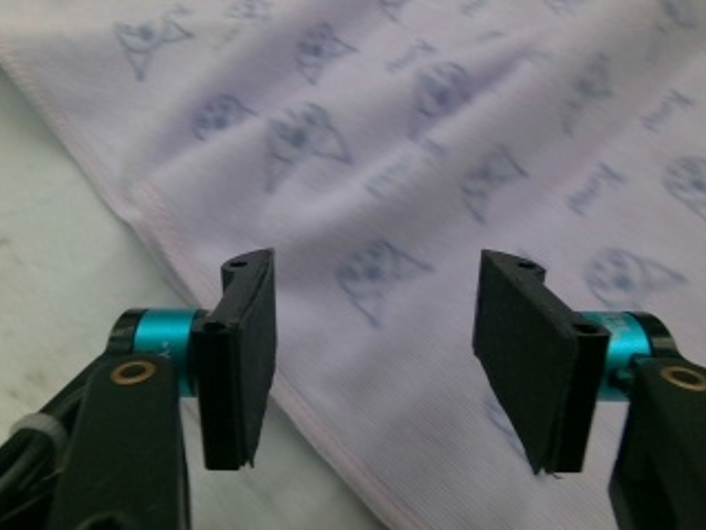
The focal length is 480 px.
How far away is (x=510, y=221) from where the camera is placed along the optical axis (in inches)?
6.58

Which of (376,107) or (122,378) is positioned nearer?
(122,378)

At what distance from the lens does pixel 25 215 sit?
163 mm

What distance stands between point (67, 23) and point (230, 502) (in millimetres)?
219

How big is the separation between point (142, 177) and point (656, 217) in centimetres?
18.3

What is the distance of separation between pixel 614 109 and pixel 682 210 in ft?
0.162

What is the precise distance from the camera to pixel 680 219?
170mm

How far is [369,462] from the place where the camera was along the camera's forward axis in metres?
0.130

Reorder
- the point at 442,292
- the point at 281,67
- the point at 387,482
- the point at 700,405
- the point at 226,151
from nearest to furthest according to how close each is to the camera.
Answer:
the point at 700,405 < the point at 387,482 < the point at 442,292 < the point at 226,151 < the point at 281,67

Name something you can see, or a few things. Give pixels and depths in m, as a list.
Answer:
- cloth (526, 133): 0.186 m

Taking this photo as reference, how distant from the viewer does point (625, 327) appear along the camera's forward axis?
80mm

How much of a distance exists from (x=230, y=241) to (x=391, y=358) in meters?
0.066

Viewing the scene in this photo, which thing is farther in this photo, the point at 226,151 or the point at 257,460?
the point at 226,151

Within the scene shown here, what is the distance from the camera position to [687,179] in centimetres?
17.8

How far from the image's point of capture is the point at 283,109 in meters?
0.189

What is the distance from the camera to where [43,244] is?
15.8 cm

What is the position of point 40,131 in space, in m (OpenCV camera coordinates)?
(-0.123, -0.053, 0.182)

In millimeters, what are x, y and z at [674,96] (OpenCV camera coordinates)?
(129, -68, 198)
